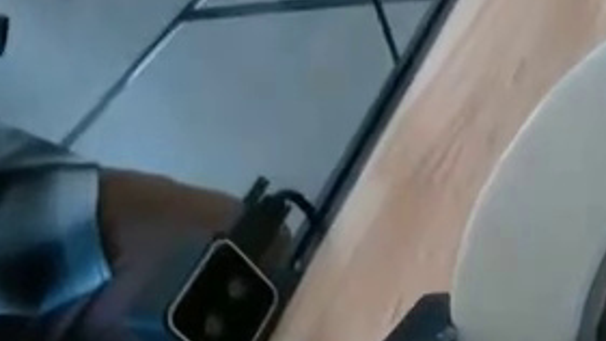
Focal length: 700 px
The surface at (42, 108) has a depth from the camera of 2.59m.
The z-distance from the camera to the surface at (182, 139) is 2.01m.
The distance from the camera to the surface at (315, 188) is 0.37m.
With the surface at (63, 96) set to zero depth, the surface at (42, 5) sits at 0.83m.
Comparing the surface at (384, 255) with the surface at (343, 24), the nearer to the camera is the surface at (384, 255).
